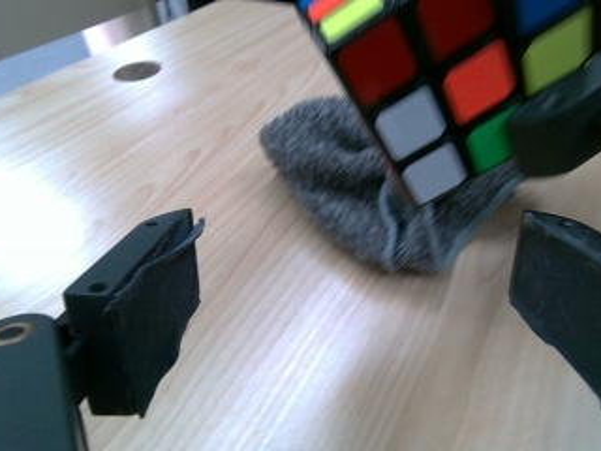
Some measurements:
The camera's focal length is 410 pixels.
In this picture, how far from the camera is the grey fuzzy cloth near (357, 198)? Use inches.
9.0
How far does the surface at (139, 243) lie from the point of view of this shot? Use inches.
3.3
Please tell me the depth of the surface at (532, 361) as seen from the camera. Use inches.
7.1
